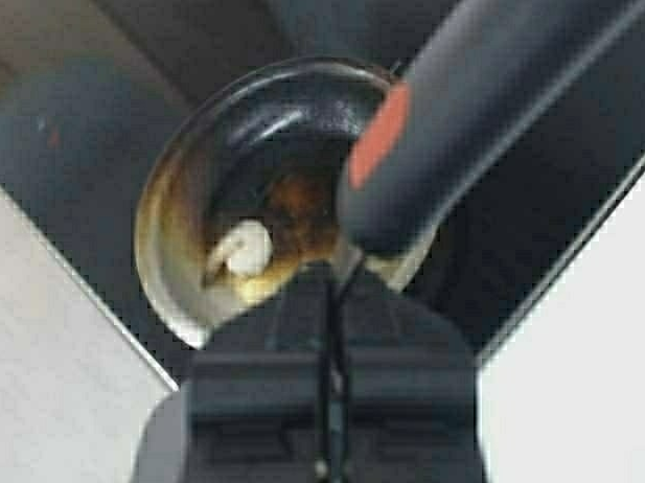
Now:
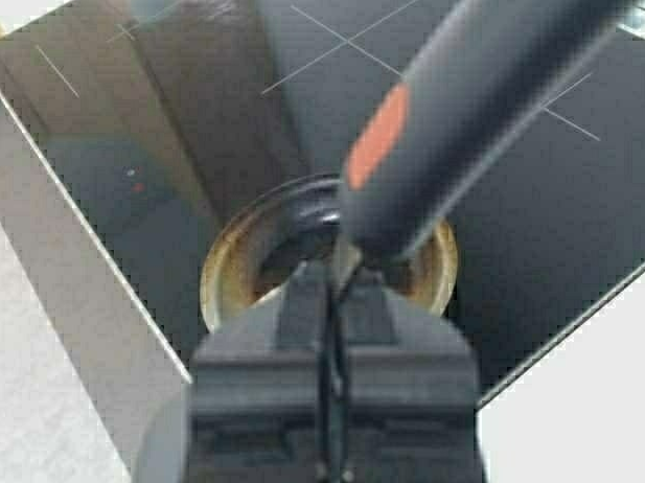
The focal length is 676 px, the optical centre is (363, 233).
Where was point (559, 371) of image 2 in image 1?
[614, 296]
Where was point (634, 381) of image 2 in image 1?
out of view
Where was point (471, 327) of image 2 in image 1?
[485, 258]
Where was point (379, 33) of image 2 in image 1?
out of view
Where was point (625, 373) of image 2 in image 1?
out of view
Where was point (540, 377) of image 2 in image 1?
[589, 310]
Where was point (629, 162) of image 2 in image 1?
out of view
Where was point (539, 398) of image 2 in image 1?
[592, 339]
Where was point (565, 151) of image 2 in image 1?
out of view
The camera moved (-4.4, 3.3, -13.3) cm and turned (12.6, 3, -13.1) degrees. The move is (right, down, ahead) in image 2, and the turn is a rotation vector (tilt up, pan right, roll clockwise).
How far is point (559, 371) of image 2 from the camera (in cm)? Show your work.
In image 1: (614, 296)
Lens distortion: small
With the camera's turn undone = (614, 296) rotated by (-12.6, -3, 13.1) degrees = (548, 503)
Disparity in y = 503 - 371 = 132 px
Pixels from centre = 503 - 233 = 270 px
Depth = (focal length · move down - pixels from centre · move ahead) / disparity = (676 · 3.3 - 270 · (-13.3)) / 132 = (2230.8 - (-3591)) / 132 = 5821.8 / 132 = 44.1 cm
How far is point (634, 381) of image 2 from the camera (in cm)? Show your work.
In image 1: out of view, so can't triangulate
Depth ≈ 43.7 cm
